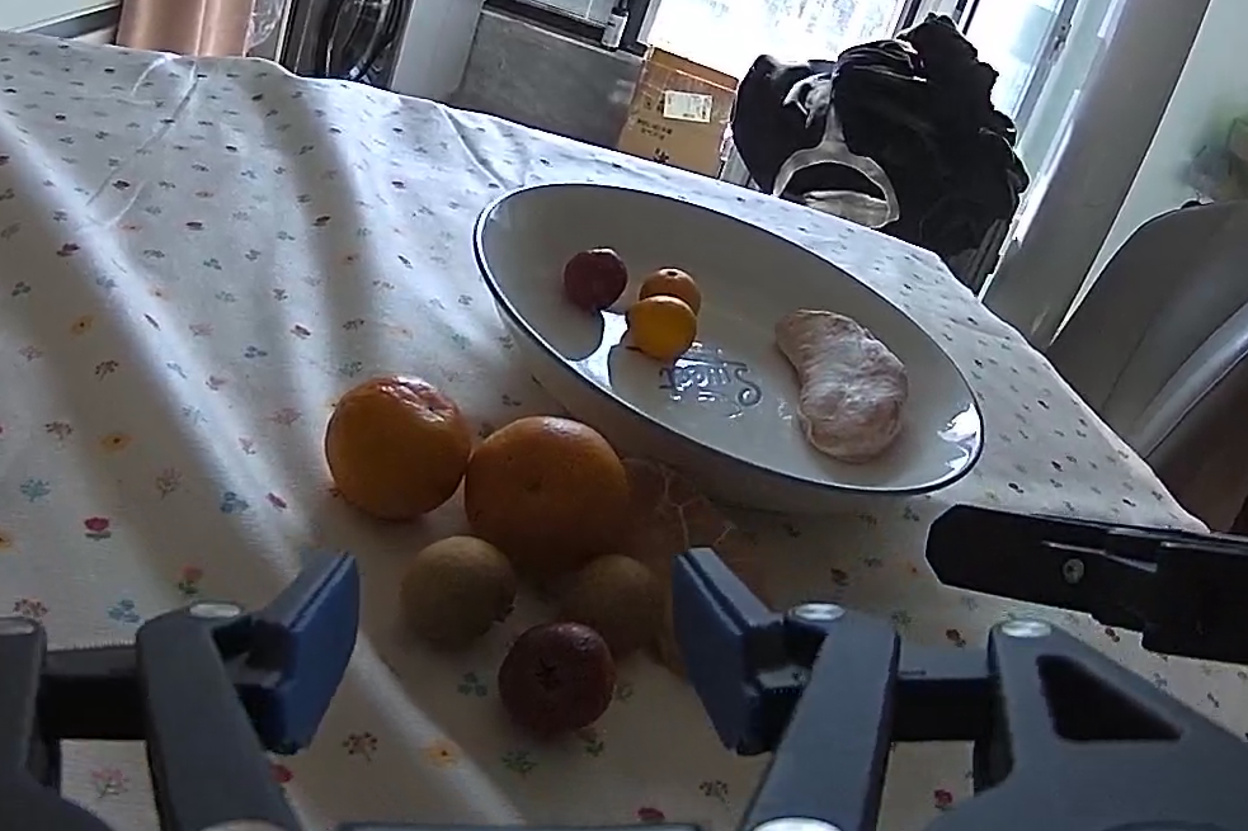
Question: If you spun the picture half a turn, which of the dark round fruit at pixel (555, 681) or the small orange fruit at pixel (400, 440) would sit higher in the frame?
Answer: The dark round fruit.

Question: Which way should the small orange fruit at pixel (400, 440) slide to reach the farther side edge of the photo, left or right?
Answer: Right.

